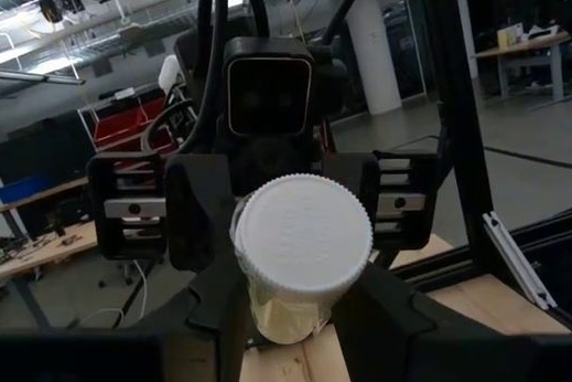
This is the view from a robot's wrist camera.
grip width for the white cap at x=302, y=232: 2.6 cm
